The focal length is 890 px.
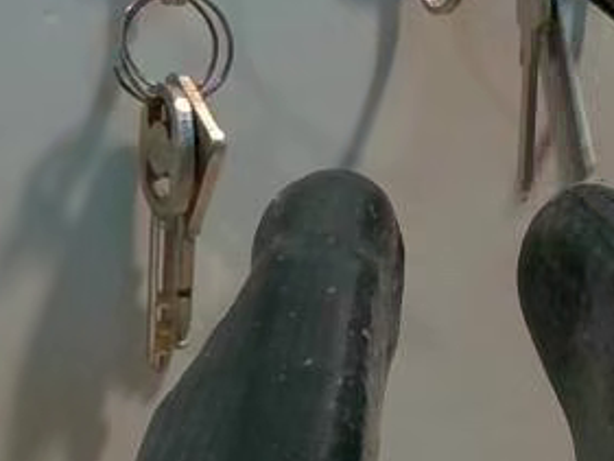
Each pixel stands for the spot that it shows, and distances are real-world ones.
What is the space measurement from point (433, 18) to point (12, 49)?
93 millimetres

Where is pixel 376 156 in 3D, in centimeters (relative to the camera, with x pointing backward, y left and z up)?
(-20.7, -1.6, 1.8)

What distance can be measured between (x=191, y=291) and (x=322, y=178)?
0.08 m

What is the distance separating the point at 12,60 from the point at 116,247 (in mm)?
42

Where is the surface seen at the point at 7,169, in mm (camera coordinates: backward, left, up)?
(-170, 56, 12)

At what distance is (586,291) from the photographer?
8.3 centimetres

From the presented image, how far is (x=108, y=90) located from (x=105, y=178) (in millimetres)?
17

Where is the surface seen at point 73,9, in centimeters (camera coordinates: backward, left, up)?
(-16.6, 4.4, 4.1)

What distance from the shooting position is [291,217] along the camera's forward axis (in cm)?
9.1

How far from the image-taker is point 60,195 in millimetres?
175

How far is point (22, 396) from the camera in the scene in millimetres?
185

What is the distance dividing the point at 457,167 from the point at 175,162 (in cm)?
8.5

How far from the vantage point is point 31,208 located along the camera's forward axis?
0.569ft

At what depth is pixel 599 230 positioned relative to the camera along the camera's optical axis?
3.37 inches

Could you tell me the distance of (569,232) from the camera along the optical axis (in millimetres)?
89

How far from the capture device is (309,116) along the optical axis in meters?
0.20

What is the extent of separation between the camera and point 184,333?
18.2 cm
